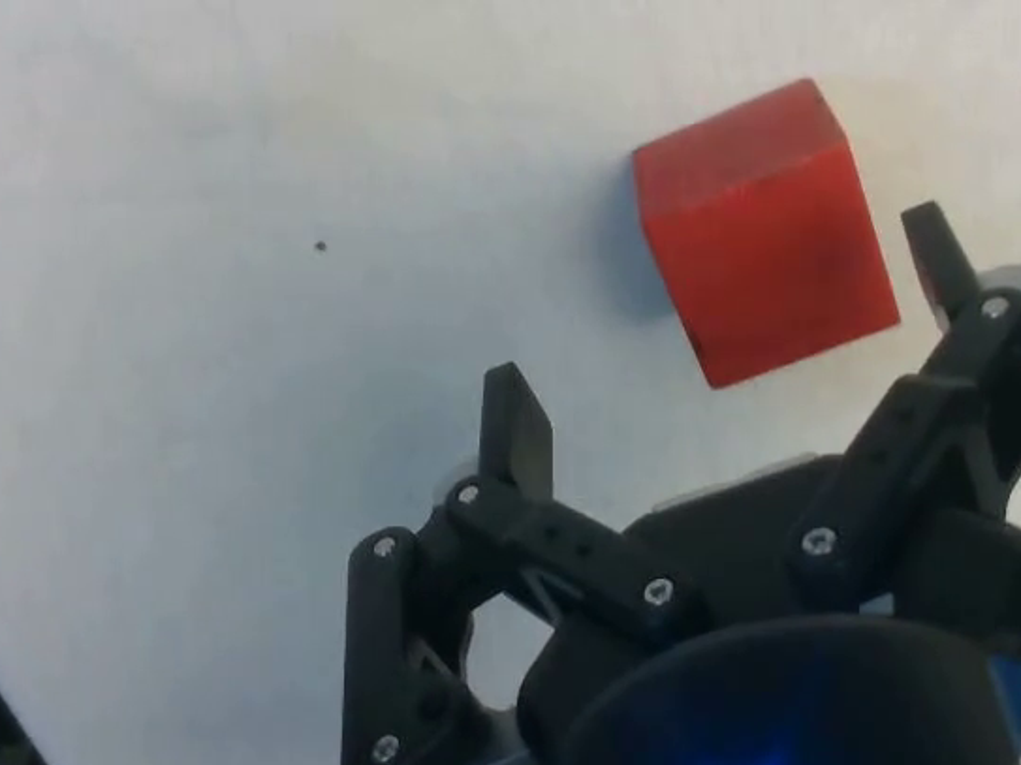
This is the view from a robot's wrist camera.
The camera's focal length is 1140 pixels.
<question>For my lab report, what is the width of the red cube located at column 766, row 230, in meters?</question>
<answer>0.048 m</answer>
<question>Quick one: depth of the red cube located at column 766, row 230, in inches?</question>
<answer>10.2 in</answer>
